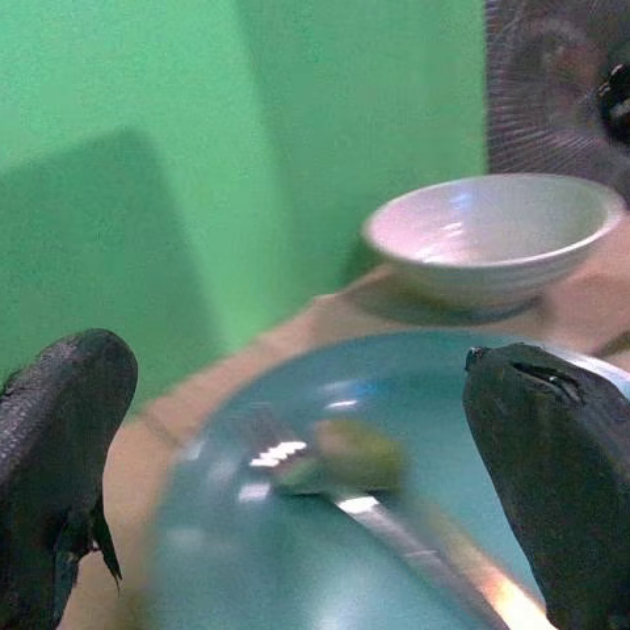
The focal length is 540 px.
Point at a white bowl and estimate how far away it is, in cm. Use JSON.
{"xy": [477, 243], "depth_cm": 42.5}
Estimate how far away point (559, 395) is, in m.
0.074
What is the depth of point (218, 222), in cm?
35.7
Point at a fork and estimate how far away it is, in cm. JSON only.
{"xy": [295, 469], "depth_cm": 26.0}
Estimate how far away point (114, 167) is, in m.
0.314
